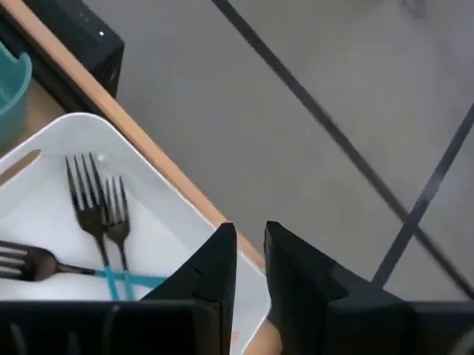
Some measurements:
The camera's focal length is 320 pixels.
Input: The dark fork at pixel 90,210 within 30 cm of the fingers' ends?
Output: yes
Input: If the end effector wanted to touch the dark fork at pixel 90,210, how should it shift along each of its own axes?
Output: left: 12.1 cm, down: 6.2 cm, forward: 14.3 cm
